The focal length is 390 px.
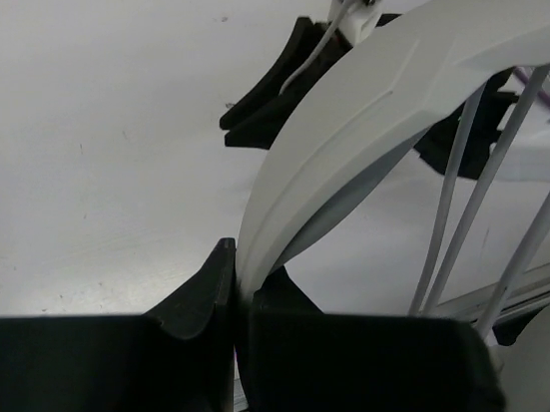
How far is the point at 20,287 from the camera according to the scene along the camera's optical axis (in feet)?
1.648

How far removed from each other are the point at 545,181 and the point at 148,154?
0.488 m

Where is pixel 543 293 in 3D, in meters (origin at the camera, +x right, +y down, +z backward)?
(0.424, 0.139, -0.623)

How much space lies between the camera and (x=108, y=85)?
597 millimetres

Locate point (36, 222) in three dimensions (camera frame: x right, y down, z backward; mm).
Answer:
(-328, 23, -527)

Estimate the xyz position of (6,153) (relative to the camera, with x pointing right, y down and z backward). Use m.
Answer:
(-0.383, -0.075, -0.544)

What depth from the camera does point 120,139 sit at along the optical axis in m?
0.578

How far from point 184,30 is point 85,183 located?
30.0 centimetres

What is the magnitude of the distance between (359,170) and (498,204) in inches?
26.27

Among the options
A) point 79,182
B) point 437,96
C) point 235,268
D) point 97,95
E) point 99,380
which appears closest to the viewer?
point 99,380

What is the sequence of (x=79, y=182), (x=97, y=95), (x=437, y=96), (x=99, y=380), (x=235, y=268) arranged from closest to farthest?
(x=99, y=380) → (x=437, y=96) → (x=235, y=268) → (x=79, y=182) → (x=97, y=95)

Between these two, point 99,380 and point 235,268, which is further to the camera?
point 235,268

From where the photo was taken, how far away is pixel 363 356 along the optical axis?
0.033 m

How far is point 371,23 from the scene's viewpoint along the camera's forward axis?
0.976 ft

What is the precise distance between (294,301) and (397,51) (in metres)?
0.061

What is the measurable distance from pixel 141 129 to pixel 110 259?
200 mm

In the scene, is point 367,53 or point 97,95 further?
point 97,95

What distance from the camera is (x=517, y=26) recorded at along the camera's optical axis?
7.6 centimetres

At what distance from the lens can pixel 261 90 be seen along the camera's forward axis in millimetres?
355

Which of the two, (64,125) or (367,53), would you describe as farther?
(64,125)

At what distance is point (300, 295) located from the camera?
0.308 ft

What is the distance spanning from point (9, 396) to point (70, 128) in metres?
0.622

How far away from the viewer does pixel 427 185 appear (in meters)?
0.639
